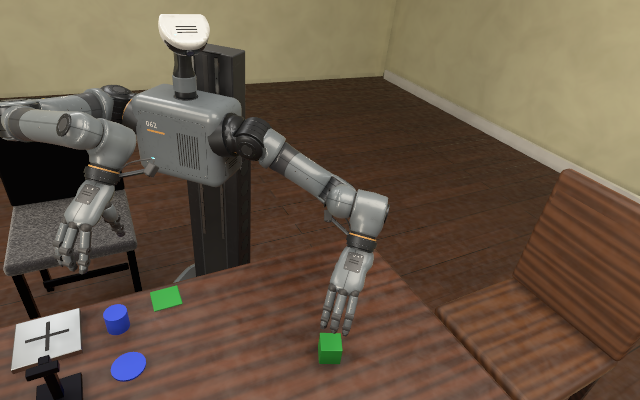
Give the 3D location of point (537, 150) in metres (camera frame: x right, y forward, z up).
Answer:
(2.048, 3.821, 0.466)

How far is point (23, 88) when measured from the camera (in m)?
3.901

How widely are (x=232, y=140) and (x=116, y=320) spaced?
53.0cm

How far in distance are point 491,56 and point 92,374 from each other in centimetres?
437.8

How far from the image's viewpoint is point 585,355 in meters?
1.349

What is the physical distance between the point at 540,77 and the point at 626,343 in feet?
10.150

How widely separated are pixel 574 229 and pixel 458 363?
0.719 m

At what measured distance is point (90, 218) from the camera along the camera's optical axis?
30.16 inches

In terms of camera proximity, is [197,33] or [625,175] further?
[625,175]

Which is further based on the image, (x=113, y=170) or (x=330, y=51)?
(x=330, y=51)

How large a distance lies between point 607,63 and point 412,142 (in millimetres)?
1642

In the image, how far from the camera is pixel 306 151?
3.536 m

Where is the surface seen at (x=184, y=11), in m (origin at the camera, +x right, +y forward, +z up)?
(-1.399, 4.190, 1.946)

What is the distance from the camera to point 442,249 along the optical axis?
2564mm

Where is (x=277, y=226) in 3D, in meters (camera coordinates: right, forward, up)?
(-0.272, 2.598, -0.170)

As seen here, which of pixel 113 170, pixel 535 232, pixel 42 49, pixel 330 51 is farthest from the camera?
pixel 330 51

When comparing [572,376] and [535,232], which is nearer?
[572,376]

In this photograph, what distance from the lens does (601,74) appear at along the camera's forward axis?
3275mm

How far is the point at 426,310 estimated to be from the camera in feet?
3.649

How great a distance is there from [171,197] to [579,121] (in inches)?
133.44

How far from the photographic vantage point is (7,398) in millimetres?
808

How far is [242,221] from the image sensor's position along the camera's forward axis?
155.7 cm

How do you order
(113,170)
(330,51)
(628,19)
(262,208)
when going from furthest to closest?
1. (330,51)
2. (628,19)
3. (262,208)
4. (113,170)
